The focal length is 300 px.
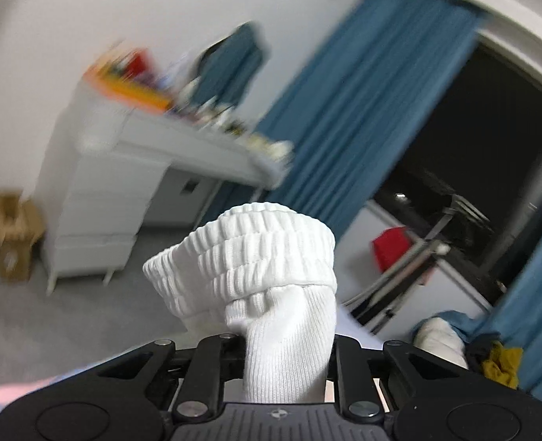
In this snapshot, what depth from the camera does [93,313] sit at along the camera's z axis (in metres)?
1.058

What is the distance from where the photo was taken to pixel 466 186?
5.030 feet

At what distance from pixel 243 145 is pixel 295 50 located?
2.849 feet

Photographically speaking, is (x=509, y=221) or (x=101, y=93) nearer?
(x=101, y=93)

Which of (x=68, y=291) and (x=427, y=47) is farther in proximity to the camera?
(x=427, y=47)

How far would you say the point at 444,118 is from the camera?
158.0cm

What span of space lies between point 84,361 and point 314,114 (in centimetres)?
184.2

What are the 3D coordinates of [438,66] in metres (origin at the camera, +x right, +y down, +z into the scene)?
(1.025, -1.000, 1.451)

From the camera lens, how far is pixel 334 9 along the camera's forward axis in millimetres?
1641

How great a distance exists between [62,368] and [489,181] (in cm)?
233.4

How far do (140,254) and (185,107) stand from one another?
0.873m

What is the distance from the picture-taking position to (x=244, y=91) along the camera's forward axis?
5.283 feet

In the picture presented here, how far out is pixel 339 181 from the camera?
1.735 metres

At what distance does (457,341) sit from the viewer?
1114 millimetres

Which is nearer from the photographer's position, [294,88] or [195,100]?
[195,100]

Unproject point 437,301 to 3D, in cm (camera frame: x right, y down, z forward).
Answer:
(95.3, 43.9, 145.1)

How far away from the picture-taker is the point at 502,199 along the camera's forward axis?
4.619 ft

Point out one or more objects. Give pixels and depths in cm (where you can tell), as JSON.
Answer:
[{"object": "ribbed cuff", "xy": [249, 262]}, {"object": "cardboard box", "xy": [8, 234]}, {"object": "white dresser", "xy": [99, 199], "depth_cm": 97.0}]
